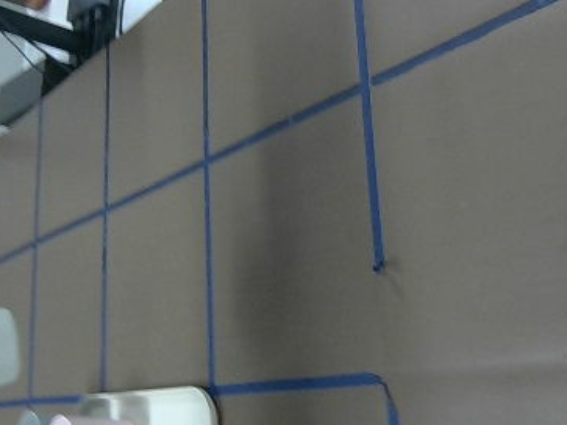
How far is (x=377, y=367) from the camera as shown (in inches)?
22.32

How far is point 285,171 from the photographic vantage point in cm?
68.6

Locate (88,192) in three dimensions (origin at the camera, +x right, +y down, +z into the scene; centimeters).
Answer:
(-27.3, -2.7, 102.0)

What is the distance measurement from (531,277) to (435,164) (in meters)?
0.117

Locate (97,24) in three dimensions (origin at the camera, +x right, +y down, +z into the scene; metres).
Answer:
(-0.305, -0.309, 1.192)

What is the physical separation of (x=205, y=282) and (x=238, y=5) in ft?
0.980

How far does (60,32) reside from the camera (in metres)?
1.205

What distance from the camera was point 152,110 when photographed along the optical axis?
0.903 m

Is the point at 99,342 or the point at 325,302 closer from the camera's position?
the point at 325,302

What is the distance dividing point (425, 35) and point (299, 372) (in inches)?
11.98

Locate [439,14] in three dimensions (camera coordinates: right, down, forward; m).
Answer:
(0.121, -0.154, 0.561)

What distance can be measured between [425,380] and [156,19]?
1.973 ft

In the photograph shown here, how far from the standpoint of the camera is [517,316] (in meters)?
0.478

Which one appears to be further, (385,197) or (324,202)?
(324,202)

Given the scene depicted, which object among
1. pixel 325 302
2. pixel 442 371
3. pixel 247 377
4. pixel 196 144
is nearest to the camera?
pixel 442 371

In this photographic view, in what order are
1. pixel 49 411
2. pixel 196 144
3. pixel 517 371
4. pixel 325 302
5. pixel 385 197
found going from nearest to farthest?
pixel 517 371 < pixel 385 197 < pixel 325 302 < pixel 196 144 < pixel 49 411

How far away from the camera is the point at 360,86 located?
62.0 centimetres

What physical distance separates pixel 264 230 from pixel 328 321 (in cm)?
12.5

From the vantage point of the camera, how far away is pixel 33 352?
3.609 ft

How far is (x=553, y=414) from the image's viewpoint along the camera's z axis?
45.0cm

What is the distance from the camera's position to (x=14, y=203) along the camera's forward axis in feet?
4.067

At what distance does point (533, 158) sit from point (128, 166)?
580mm

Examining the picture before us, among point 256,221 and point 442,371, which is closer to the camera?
point 442,371
